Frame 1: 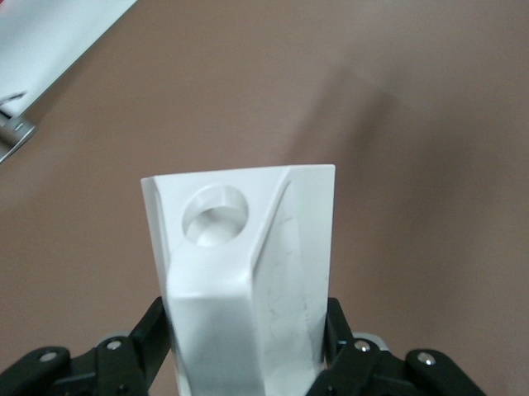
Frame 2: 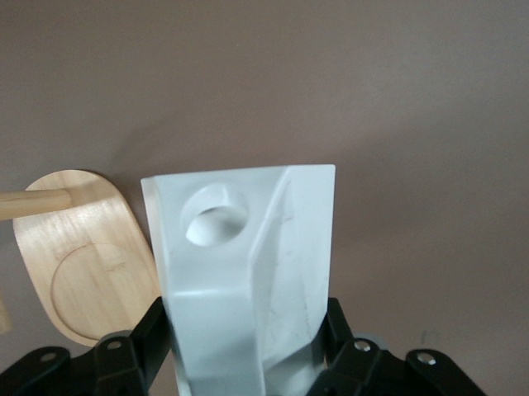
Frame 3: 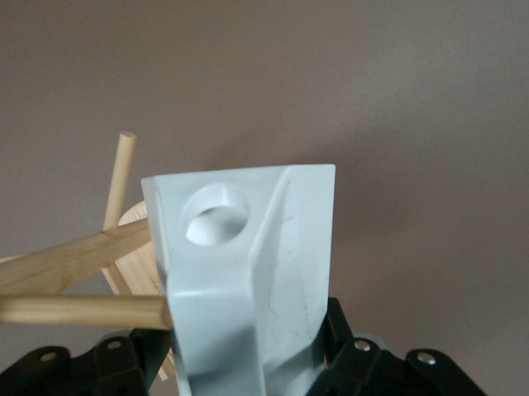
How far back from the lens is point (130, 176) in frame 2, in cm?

About 38.8 cm.

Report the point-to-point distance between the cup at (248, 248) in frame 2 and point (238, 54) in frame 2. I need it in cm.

About 33.8 cm.

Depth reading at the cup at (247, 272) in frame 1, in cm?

About 11.5 cm.

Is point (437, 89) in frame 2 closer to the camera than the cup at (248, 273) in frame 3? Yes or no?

No.

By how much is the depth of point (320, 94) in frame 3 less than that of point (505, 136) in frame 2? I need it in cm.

5.9 cm.

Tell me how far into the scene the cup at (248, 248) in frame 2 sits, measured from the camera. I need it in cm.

About 12.3 cm.

